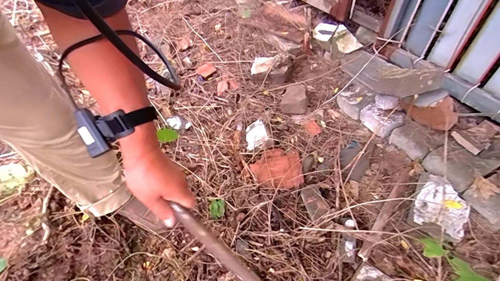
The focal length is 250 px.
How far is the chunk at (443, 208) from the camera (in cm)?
65.2
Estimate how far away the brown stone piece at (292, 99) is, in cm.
102.5
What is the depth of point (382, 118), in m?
0.81
